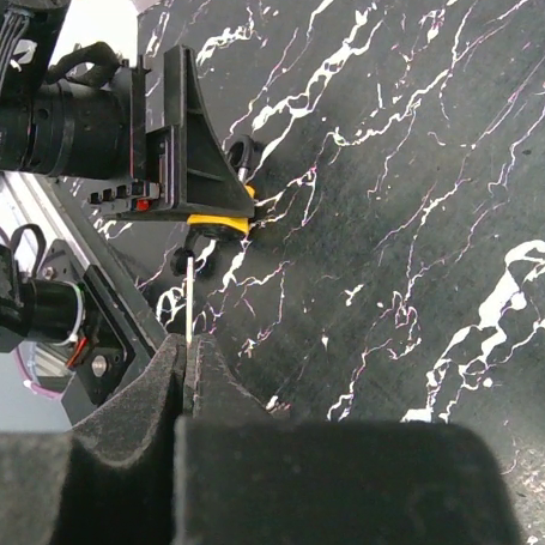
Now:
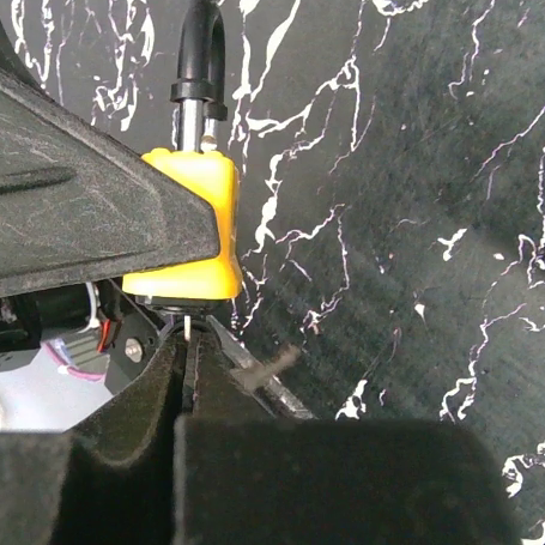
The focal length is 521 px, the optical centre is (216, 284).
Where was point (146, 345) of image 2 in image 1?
[111, 363]
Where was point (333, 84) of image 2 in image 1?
[299, 181]
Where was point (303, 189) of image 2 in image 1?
[264, 249]
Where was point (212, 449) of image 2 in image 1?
on the gripper
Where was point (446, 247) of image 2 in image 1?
[349, 296]
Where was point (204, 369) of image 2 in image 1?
on the gripper
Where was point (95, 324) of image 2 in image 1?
[73, 339]
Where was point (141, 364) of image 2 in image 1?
[101, 381]
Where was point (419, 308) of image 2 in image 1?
[324, 339]
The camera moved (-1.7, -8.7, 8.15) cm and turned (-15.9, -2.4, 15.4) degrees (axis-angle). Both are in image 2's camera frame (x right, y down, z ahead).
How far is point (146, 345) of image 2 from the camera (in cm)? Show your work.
Match in image 1: (111, 363)
Lens distortion: small
With the camera's turn undone = (111, 363) rotated by (15.9, 2.4, -15.4) degrees = (139, 241)
Parallax in y = 241 - 345 = -104 px
Pixels from centre = 241 - 284 = -43 px
Depth = (focal length * move down - pixels from centre * move ahead) / parallax = (521 * (-8.7) - (-43) * 8.15) / (-104) = (-4532.7 - (-350.45)) / (-104) = -4182.25 / (-104) = 40.2 cm
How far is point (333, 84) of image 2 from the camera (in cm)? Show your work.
Match in image 1: (299, 181)
Lens distortion: small
With the camera's turn undone = (299, 181) rotated by (15.9, 2.4, -15.4) degrees = (277, -7)
Parallax in y = -7 - 84 = -91 px
Pixels from centre = -7 - 284 = -291 px
Depth = (focal length * move down - pixels from centre * move ahead) / parallax = (521 * (-8.7) - (-291) * 8.15) / (-91) = (-4532.7 - (-2371.65)) / (-91) = -2161.05 / (-91) = 23.7 cm
